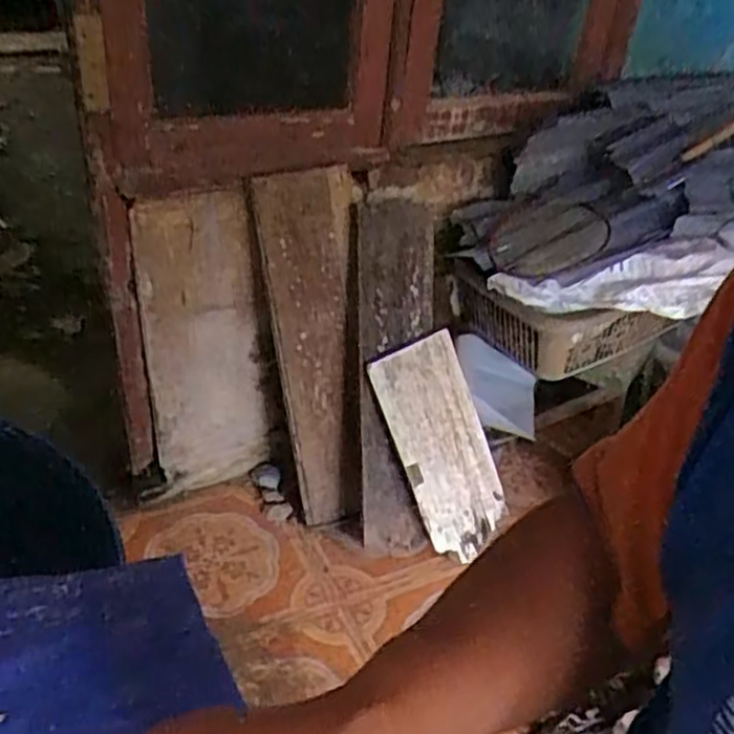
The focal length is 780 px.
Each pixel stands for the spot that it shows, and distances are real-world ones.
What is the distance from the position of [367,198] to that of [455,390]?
0.418 m

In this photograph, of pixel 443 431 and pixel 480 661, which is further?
pixel 443 431

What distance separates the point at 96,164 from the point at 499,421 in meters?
0.955

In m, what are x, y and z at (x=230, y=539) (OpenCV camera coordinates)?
(-0.294, 0.371, 1.676)

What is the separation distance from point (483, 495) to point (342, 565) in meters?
0.331

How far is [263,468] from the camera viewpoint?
5.919ft

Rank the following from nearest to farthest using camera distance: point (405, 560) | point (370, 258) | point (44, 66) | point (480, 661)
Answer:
point (480, 661) < point (370, 258) < point (405, 560) < point (44, 66)

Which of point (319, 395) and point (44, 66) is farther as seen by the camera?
point (44, 66)

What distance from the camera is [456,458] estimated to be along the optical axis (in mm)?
1595

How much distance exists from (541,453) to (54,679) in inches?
55.89

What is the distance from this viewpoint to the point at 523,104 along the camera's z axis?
1.612 m

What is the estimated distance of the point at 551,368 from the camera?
1.576 meters

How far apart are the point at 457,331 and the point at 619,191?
1.432ft

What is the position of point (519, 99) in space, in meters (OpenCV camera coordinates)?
(0.310, -0.545, 1.585)

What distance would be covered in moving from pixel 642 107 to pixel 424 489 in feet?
2.764

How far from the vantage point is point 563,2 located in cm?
156.7

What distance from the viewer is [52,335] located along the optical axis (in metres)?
2.194

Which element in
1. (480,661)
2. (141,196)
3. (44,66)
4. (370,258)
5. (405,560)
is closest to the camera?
(480,661)

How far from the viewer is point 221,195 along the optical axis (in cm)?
139.4

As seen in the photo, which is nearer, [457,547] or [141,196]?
[141,196]

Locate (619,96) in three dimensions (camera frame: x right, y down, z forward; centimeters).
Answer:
(45.9, -49.1, 141.8)

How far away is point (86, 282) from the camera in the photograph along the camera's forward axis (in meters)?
2.484

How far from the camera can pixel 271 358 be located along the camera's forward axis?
1680mm
